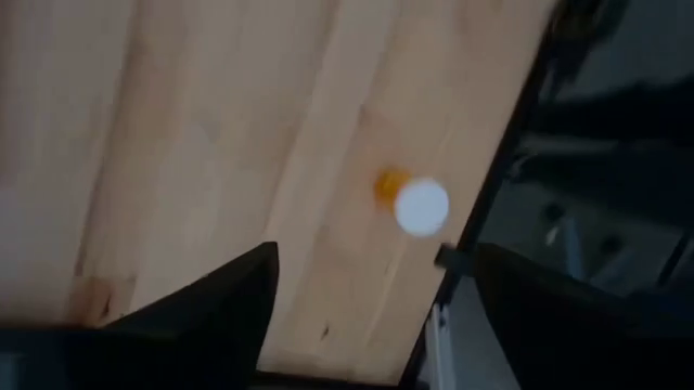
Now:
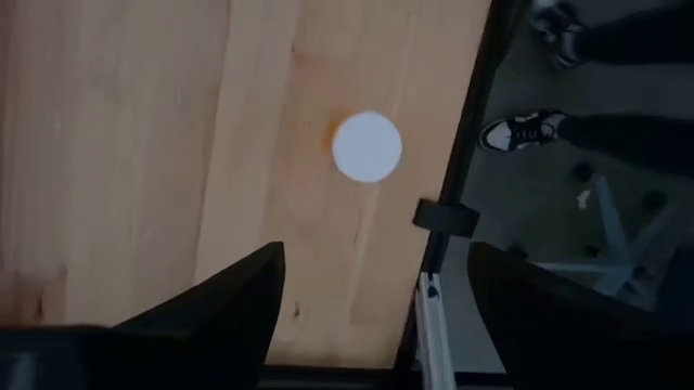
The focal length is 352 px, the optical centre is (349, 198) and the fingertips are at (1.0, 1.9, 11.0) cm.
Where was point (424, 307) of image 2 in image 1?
[434, 333]
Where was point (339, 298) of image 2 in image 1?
[364, 322]
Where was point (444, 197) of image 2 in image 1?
[461, 245]
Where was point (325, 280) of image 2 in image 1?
[355, 305]
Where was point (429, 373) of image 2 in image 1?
[436, 387]
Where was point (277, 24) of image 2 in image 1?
[352, 89]
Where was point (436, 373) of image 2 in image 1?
[442, 387]
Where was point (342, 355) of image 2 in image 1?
[357, 372]
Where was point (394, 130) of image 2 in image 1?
[444, 196]
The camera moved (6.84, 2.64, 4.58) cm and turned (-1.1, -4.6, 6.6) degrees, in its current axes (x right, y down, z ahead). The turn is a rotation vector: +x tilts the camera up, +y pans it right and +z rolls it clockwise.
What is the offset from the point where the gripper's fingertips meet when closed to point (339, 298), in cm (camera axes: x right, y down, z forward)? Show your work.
Same point in image 1: (364, 322)
Lens distortion: small
With the camera's turn undone = (364, 322) rotated by (1.1, 4.6, -6.6) degrees = (406, 311)
Shift in x = 406 - 339 = 67 px
Pixels from centre = 406 - 349 = 57 px
Depth = (focal length * move right - pixels from centre * move ahead) / shift = (352 * 6.84 - 57 * 4.58) / 67 = (2407.68 - 261.06) / 67 = 2146.62 / 67 = 32.0 cm
Right of the camera = (x - centre x) * depth / focal length = (339 - 349) * 32.0 / 352 = -0.9 cm
Down from the camera = (y - centre y) * depth / focal length = (298 - 198) * 32.0 / 352 = 9.1 cm
From the fingertips = (right, down, depth) - fingertips = (-0.9, 9.1, 32.0) - (1.0, 1.9, 11.0) = (-1.9, 7.2, 21.0) cm
Is that point where the fingertips would close? no
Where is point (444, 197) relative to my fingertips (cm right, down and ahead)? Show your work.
Same point in image 1: (461, 245)
Lens distortion: small
With the camera's turn undone = (461, 245) rotated by (1.1, 4.6, -6.6) degrees = (497, 224)
Shift in x = 497 - 444 = 53 px
Pixels from centre = 497 - 349 = 148 px
Depth = (focal length * move right - pixels from centre * move ahead) / shift = (352 * 6.84 - 148 * 4.58) / 53 = (2407.68 - 677.84) / 53 = 1729.84 / 53 = 32.6 cm
Right of the camera = (x - centre x) * depth / focal length = (444 - 349) * 32.6 / 352 = 8.8 cm
Down from the camera = (y - centre y) * depth / focal length = (197 - 198) * 32.6 / 352 = -0.1 cm
From the fingertips = (right, down, depth) - fingertips = (8.8, -0.1, 32.6) - (1.0, 1.9, 11.0) = (7.8, -2.0, 21.6) cm
Is that point where the fingertips would close? no
